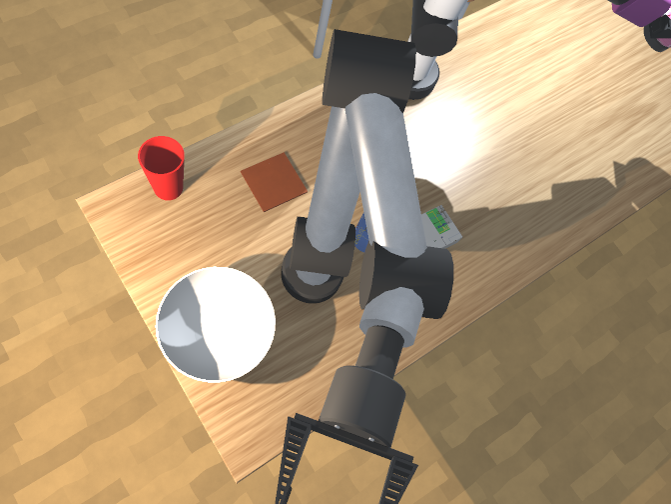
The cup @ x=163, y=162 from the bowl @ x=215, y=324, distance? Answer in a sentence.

The actual distance between the cup @ x=163, y=162 and the bowl @ x=215, y=324 is close to 11.4 inches.

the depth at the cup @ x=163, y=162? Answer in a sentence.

Seen from the camera, the cup @ x=163, y=162 lies at a depth of 38.2 inches.

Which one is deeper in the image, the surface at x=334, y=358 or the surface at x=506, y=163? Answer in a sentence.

Between the surface at x=506, y=163 and the surface at x=334, y=358, the object deeper in the scene is the surface at x=506, y=163.

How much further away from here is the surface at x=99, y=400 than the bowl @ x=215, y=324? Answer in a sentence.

The extra depth of the surface at x=99, y=400 over the bowl @ x=215, y=324 is 22.0 inches.

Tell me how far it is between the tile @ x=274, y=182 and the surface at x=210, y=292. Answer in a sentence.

The tile @ x=274, y=182 and the surface at x=210, y=292 sit about 9.3 inches from each other.

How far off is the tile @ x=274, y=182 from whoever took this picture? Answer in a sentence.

From the viewpoint of this photo, the tile @ x=274, y=182 is 40.7 inches away.

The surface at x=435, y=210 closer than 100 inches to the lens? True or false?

true

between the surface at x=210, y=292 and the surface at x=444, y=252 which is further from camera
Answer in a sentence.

As for the surface at x=210, y=292 and the surface at x=444, y=252, the farther away is the surface at x=210, y=292.

